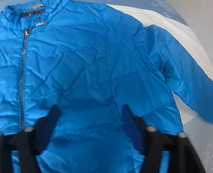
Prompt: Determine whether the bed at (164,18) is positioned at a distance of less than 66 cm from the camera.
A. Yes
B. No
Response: A.

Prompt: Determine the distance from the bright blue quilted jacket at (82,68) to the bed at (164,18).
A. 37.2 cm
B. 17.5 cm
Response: A.

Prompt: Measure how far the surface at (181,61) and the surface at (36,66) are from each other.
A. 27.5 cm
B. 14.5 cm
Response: A.

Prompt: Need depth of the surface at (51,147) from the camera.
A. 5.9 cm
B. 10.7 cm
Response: B.

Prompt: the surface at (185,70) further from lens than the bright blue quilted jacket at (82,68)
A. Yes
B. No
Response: A.

